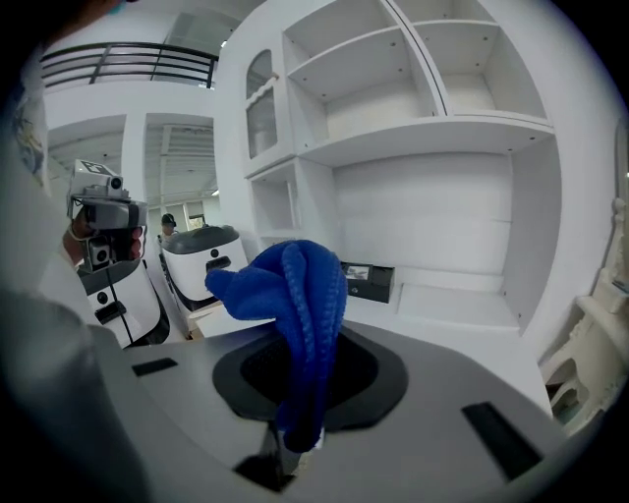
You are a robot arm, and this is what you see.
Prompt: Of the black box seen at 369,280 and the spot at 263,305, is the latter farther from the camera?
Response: nope

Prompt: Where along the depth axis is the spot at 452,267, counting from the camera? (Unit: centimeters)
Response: roughly 42.8 cm

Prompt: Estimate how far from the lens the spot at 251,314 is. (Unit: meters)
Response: roughly 0.083 m

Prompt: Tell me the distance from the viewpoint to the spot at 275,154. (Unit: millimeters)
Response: roughly 432 mm

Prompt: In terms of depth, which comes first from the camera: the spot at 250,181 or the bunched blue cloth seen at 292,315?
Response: the bunched blue cloth seen at 292,315

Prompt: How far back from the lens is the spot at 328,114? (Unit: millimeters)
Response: roughly 530 mm

